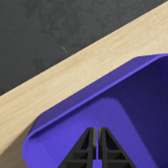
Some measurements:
Operator: Can you estimate how far the bin at (145, 127) is from the spot at (0, 42), in cm? Answer in JSON.
Robot: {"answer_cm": 18.6}
Operator: Let me know the depth of the spot at (0, 42). (in cm) Answer in JSON.
Robot: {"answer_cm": 24.4}
Operator: Give an estimate of the distance between the spot at (5, 148) and the spot at (77, 68). (in cm) Answer in JSON.
Robot: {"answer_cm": 11.9}
Operator: Checking: how far is the bin at (145, 127) from my camera right now, in cm? Answer in JSON.
Robot: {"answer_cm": 26.2}
